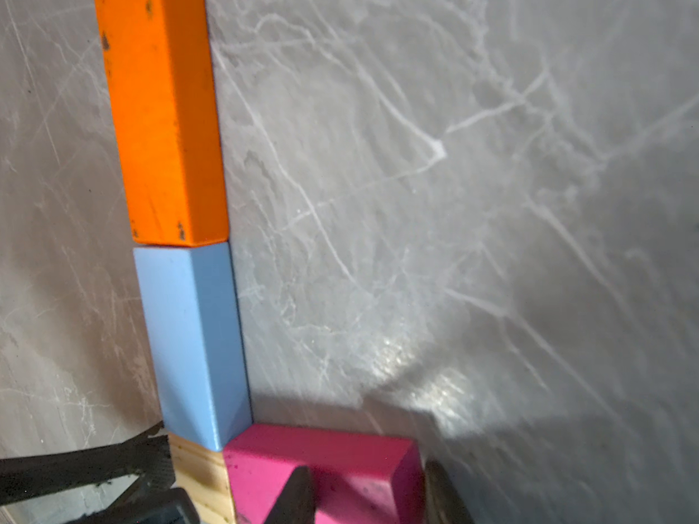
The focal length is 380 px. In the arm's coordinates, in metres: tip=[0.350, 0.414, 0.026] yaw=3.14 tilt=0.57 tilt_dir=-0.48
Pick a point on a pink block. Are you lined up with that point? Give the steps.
Pink block: pixel (364, 470)
Going straight down, the gripper lands at: (372, 486)
Gap right in the picture ≈ 0.000 m
Gap up in the picture ≈ 0.007 m
Picture right, in the arm's axes = (cos(yaw), sin(yaw)) = (cos(3.14), sin(3.14)) = (-1.000, 0.002)
Picture up, in the arm's axes = (-sin(yaw), cos(yaw)) = (-0.002, -1.000)
Move = gap right × picture right + gap up × picture up = 0.000 × (-1.000, 0.002) + 0.007 × (-0.002, -1.000) = (0.000, -0.007) m
Goal = tip + move = (0.350, 0.414) + (0.000, -0.007) = (0.350, 0.407) m
Distance to move = √(0.000² + (-0.007)²) = 0.007 m
Lined up (within 0.02 m)? 0.007 < 0.02, so yes
